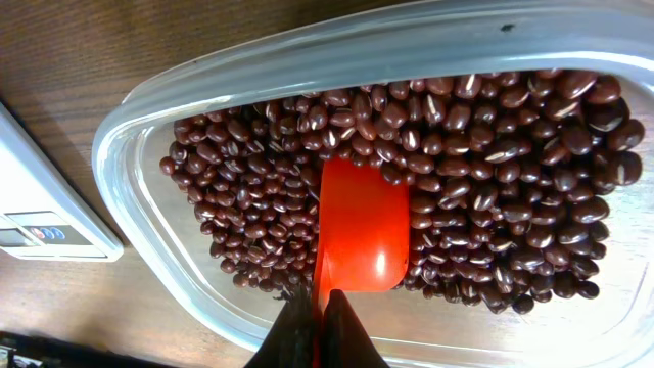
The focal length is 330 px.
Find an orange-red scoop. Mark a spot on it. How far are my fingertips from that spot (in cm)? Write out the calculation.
Where the fingertips would meet: at (323, 305), depth ≈ 9.5 cm
Orange-red scoop: at (364, 203), depth ≈ 10.5 cm
Forward = object depth - fingertip depth = 10.5 - 9.5 = 1.0 cm
Right of the fingertips ≈ 1.3 cm
Down from the fingertips ≈ -2.8 cm
Straight-line distance = √(forward² + right² + down²) = √(1.0² + 1.3² + (-2.8)²) = 3.2 cm
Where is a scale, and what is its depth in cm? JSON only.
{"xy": [53, 230], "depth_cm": 25.5}
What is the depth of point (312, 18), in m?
0.129
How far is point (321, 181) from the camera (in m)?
0.111
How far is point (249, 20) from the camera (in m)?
0.137
